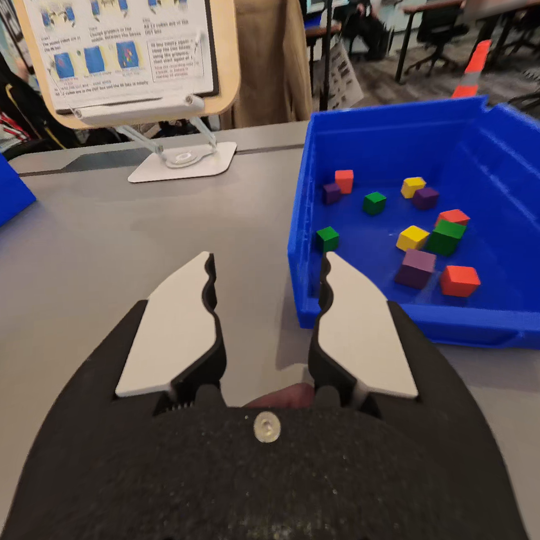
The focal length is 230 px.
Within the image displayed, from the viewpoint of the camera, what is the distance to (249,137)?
1.885 ft

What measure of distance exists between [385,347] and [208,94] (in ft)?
1.406

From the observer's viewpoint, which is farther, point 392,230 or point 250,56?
point 250,56

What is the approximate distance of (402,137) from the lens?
0.319 meters

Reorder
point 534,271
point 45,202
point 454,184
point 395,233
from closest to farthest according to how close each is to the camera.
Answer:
point 534,271
point 395,233
point 454,184
point 45,202

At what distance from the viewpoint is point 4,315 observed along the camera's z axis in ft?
0.909

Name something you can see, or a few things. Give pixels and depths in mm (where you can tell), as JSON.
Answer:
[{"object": "green cube", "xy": [447, 237], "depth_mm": 236}, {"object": "purple cube", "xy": [331, 193], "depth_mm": 328}, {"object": "white stand", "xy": [181, 163], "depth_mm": 499}, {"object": "blue box", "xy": [418, 319]}]

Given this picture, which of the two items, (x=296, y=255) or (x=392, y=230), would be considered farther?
(x=392, y=230)

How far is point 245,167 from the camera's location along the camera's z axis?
1.532 feet

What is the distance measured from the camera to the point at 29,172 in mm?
616

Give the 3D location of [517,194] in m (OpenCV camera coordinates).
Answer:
(0.238, -0.073, 0.218)

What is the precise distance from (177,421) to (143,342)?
32mm

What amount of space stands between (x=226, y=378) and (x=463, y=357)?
0.195 m

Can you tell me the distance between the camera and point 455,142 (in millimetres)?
310

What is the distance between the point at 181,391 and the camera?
6.4 cm

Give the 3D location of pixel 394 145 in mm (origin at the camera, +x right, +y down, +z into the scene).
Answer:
(179, -179, 326)

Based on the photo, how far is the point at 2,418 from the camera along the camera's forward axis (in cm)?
19.7

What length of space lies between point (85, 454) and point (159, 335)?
0.104 feet
